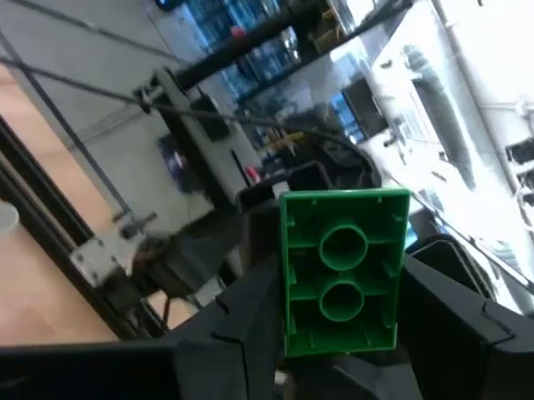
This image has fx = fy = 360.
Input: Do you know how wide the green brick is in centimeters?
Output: Approximately 3.1 cm.
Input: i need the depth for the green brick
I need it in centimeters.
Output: Approximately 9.9 cm.
